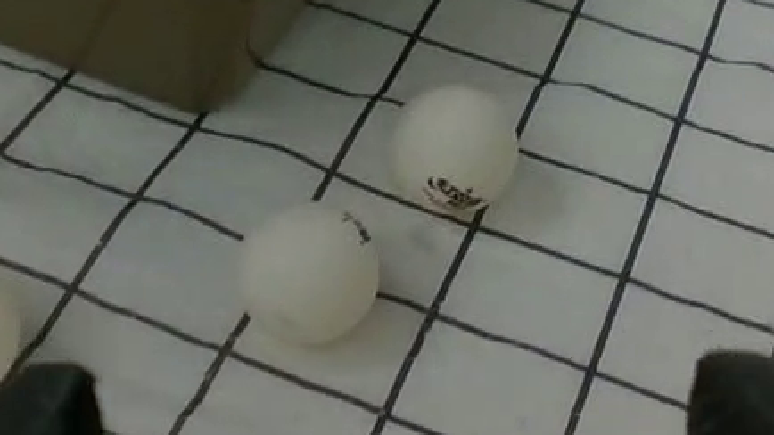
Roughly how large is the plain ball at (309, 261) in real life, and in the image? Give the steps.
Actual size ≈ 3.6 cm
Opposite edges: (309, 204), (309, 344)
Apparent size = 344 - 204 = 140 px
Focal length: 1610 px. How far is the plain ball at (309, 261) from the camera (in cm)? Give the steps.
Depth = focal length · actual size / apparent size = 1610 · 3.6 / 140 = 41.4 cm
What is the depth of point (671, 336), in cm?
42.0
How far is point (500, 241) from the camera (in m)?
0.44
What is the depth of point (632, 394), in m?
0.41
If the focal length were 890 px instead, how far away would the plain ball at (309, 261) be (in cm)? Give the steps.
Depth = focal length · actual size / apparent size = 890 · 3.6 / 140 = 22.9 cm
